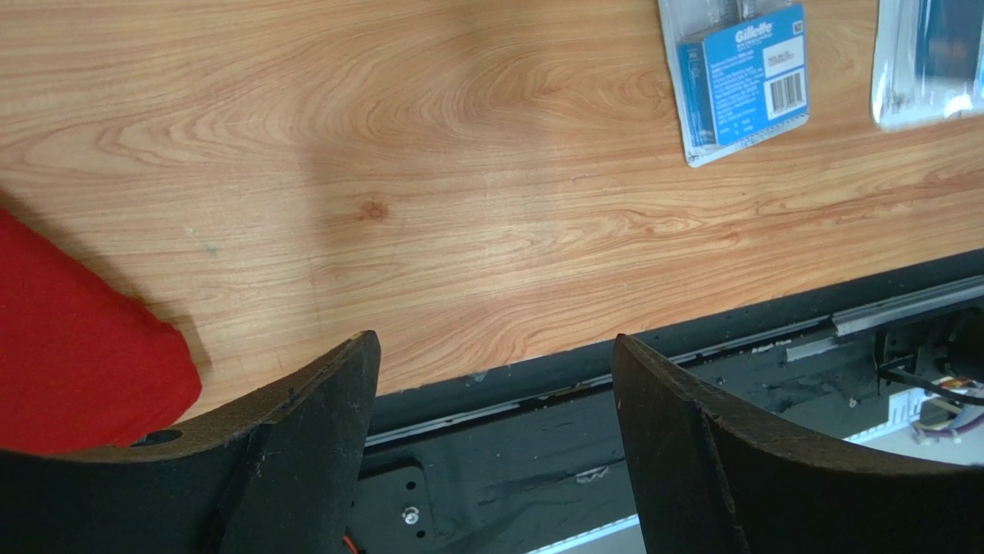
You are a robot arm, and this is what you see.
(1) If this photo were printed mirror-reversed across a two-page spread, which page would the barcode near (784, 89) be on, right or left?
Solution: Left
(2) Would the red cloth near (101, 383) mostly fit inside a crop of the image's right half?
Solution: No
